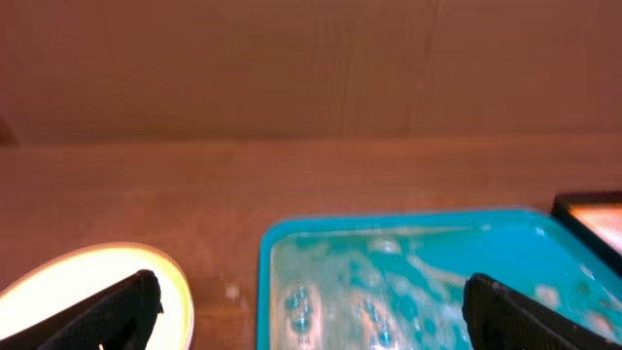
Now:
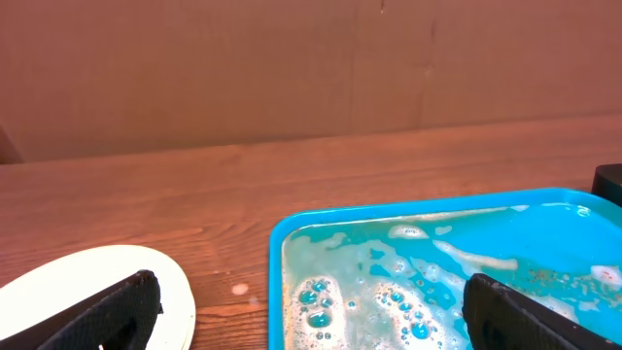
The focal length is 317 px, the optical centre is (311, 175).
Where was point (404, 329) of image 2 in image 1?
[373, 338]
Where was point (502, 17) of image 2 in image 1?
[495, 37]
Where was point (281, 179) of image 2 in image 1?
[272, 181]
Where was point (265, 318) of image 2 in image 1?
[255, 322]
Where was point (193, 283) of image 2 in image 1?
[192, 285]
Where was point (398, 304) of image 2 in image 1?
[370, 315]
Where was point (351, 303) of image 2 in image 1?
[329, 312]
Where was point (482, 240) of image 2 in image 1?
[449, 257]
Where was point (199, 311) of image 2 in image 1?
[197, 313]
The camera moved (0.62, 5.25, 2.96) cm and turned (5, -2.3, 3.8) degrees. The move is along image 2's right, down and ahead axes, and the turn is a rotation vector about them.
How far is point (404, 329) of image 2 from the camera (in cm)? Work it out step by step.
In image 1: (373, 338)
Lens distortion: small
With the camera's turn undone = (373, 338) rotated by (-5, 2.3, -3.8) degrees = (402, 371)
Parallax in y = 371 − 329 = 42 px
Pixels from centre = 371 − 175 = 196 px
Depth = (focal length × move down − pixels from centre × move ahead) ÷ parallax = (317 × 5.25 − 196 × 2.96) ÷ 42 = (1664.25 − 580.16) ÷ 42 = 1084.09 ÷ 42 = 25.8 cm
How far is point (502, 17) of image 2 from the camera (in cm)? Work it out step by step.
In image 1: (495, 37)
Lens distortion: small
With the camera's turn undone = (495, 37) rotated by (-5, 2.3, -3.8) degrees = (497, 54)
Parallax in y = 54 − 17 = 37 px
Pixels from centre = 54 − 175 = -121 px
Depth = (focal length × move down − pixels from centre × move ahead) ÷ parallax = (317 × 5.25 − (-121) × 2.96) ÷ 37 = (1664.25 − (-358.16)) ÷ 37 = 2022.41 ÷ 37 = 54.7 cm
